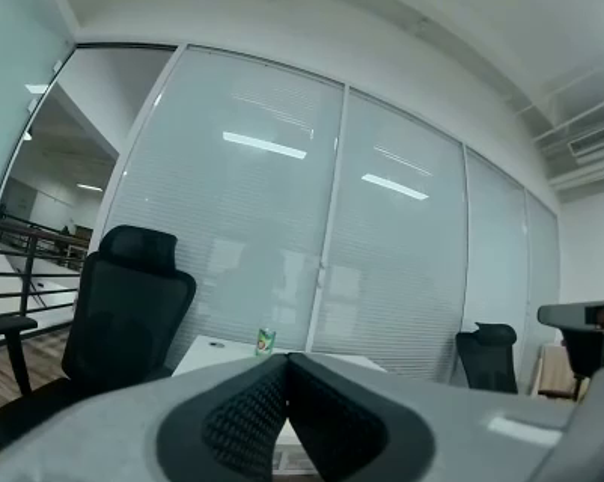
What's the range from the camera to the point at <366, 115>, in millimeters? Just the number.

1368

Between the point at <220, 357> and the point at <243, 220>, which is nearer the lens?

point at <220, 357>

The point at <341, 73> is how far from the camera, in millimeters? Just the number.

1377

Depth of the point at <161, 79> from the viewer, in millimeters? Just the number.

1021

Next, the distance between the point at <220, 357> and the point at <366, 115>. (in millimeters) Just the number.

1565

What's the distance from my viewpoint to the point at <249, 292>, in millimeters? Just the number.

1015

